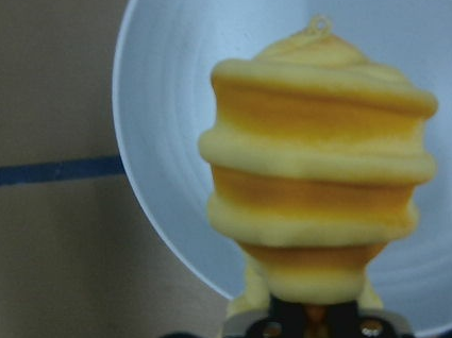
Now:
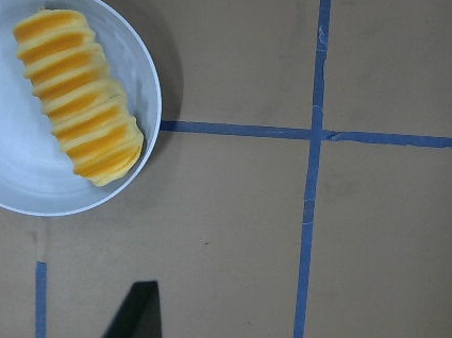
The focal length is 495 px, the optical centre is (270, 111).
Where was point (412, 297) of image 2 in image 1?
out of view
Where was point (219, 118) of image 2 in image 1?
out of view
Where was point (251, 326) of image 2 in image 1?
out of view
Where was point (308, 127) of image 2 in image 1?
out of view
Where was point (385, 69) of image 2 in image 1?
out of view
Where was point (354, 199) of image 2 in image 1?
out of view
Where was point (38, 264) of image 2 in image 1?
out of view
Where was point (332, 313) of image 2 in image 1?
out of view
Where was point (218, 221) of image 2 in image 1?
out of view
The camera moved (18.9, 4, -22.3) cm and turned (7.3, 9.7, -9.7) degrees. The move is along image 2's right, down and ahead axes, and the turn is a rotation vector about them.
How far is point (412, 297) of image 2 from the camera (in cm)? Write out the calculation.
In image 1: out of view, so can't triangulate
Estimated depth ≈ 47.3 cm
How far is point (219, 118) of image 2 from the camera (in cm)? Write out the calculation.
In image 1: out of view, so can't triangulate
Estimated depth ≈ 44.9 cm
